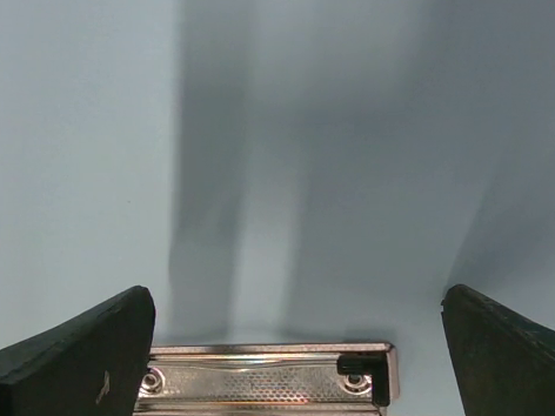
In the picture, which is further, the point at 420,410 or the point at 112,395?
the point at 420,410

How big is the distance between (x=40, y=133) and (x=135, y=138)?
32mm

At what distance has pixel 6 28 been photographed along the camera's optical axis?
0.154m

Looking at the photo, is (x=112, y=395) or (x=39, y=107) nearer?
(x=112, y=395)

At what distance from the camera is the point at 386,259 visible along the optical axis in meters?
0.151

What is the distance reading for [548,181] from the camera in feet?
0.440

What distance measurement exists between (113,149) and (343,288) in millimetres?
83

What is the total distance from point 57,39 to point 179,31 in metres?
0.038

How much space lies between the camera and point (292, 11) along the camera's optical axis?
0.444ft

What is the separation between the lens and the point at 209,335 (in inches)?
6.84

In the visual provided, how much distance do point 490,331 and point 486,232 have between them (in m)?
0.041

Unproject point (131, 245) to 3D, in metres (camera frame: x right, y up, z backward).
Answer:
(-0.048, -0.012, -0.169)

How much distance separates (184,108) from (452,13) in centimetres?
7.7

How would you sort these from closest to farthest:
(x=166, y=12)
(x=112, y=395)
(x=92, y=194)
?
(x=112, y=395), (x=166, y=12), (x=92, y=194)

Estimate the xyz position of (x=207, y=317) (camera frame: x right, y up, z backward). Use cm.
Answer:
(-2.4, -3.7, -17.1)

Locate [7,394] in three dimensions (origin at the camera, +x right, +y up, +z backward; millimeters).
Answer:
(-41, -28, -77)

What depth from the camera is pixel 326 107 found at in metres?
0.141

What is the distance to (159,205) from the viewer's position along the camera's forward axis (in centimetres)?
16.2

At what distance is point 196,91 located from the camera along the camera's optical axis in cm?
14.8

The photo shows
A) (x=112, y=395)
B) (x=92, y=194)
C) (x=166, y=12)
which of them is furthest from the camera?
(x=92, y=194)

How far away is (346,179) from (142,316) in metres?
0.069

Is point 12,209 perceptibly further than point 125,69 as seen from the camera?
Yes

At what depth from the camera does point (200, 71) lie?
0.478 ft
